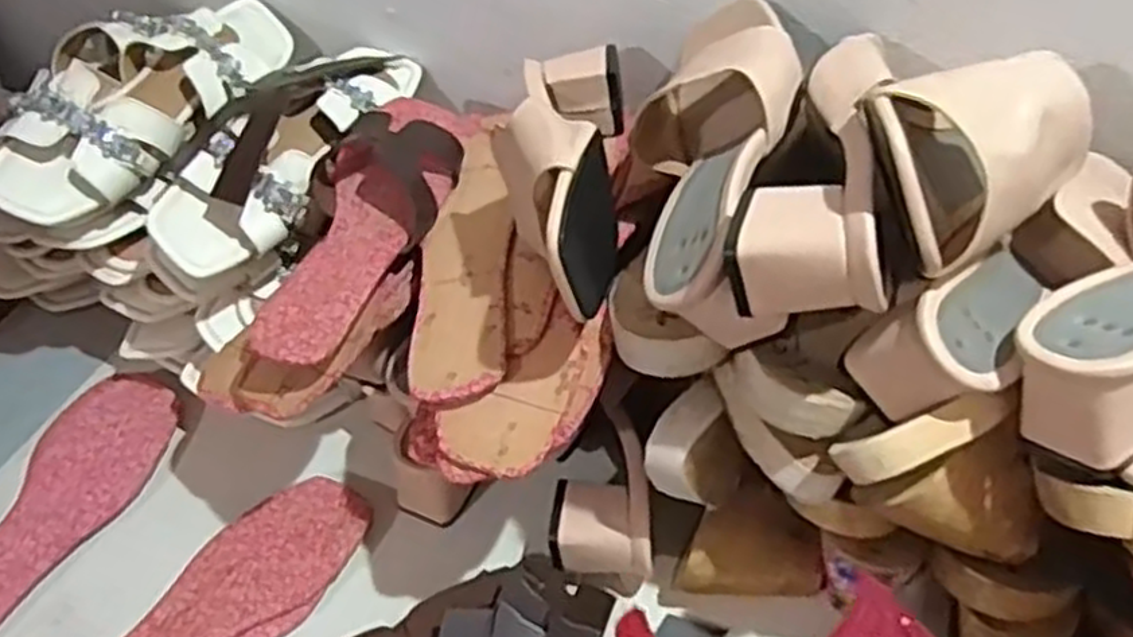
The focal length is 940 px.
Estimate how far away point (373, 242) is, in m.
0.59
